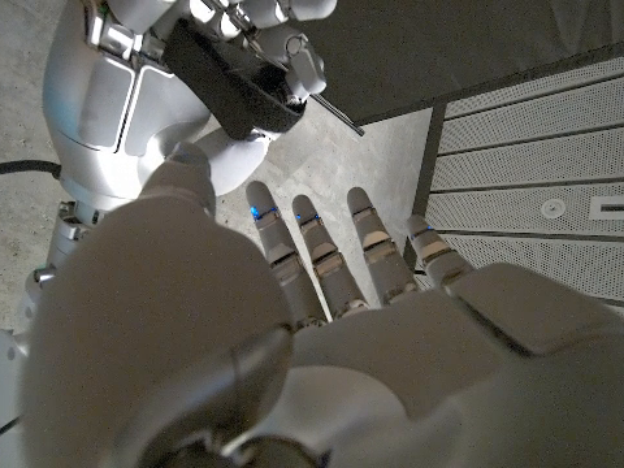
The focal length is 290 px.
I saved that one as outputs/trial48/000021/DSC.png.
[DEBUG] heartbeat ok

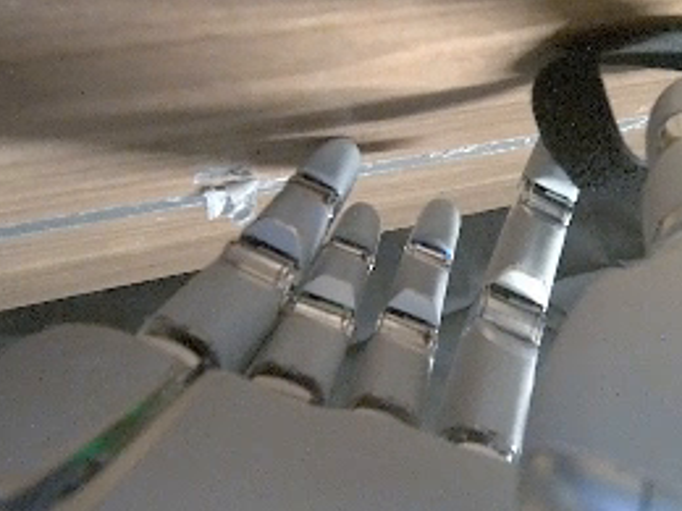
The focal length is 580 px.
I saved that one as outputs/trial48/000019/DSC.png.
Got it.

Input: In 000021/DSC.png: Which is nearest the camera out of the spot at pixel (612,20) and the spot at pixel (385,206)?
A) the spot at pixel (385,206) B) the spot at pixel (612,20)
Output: B
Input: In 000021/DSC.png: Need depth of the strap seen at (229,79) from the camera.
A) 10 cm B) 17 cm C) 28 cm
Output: B
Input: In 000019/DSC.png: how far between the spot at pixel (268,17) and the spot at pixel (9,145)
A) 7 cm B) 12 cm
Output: A
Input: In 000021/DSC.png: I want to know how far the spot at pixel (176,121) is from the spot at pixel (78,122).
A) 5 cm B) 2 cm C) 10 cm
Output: A
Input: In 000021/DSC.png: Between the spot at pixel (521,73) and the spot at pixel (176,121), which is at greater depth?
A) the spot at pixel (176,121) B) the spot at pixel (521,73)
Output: B
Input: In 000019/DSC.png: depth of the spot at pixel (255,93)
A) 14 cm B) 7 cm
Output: A
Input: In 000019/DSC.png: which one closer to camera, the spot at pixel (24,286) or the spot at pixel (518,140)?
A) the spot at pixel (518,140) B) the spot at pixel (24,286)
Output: A
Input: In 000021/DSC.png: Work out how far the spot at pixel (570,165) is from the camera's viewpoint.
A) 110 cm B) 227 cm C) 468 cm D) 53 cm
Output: A
